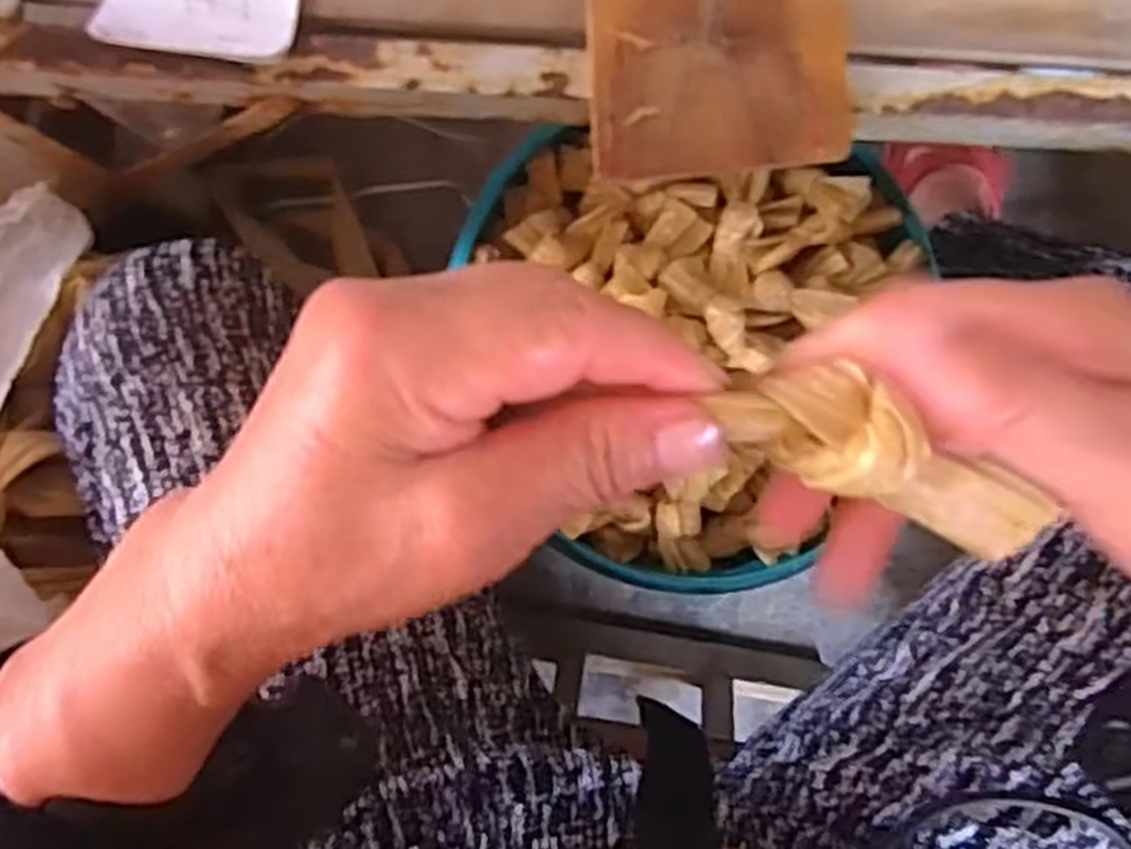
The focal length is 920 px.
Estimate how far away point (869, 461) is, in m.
0.195
